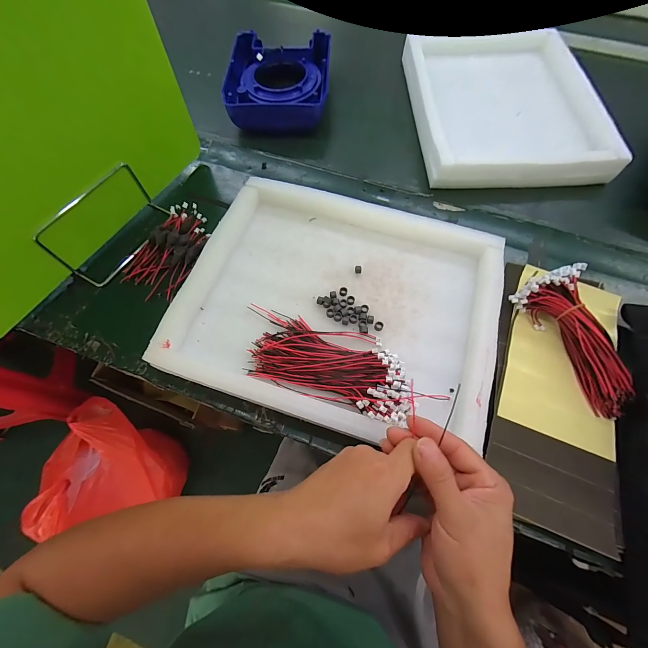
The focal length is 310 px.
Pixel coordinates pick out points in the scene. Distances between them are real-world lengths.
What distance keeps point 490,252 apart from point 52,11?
0.534 meters

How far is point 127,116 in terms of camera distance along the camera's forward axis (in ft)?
1.398

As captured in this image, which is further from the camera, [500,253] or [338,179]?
[338,179]

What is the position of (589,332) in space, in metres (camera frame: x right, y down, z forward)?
(0.294, 0.009, 0.339)

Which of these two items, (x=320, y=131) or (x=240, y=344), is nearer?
(x=240, y=344)

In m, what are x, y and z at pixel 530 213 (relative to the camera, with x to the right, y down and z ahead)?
(0.319, -0.171, 0.474)

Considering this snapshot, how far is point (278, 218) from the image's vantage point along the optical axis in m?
0.424

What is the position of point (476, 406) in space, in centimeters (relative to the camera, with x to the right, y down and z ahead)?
(15.2, 8.2, 30.7)

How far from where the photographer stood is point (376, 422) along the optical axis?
0.973 feet

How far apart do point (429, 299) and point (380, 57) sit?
3.654 ft

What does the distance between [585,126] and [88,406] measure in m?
1.263

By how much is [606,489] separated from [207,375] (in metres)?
0.419

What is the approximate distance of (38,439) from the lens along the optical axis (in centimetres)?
110.4

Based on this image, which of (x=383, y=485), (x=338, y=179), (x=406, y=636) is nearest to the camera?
(x=383, y=485)

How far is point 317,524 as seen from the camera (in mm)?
200

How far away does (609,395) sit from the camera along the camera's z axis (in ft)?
1.081

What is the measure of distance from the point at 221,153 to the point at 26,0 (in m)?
0.248

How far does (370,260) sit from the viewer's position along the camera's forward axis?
16.14 inches

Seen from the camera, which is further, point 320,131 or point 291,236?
point 320,131

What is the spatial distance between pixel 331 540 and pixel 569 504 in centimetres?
25.9

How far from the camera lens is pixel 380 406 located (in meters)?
0.302

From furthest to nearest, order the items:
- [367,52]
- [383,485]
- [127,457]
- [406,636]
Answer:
1. [367,52]
2. [127,457]
3. [406,636]
4. [383,485]

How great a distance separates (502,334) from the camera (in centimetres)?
38.5
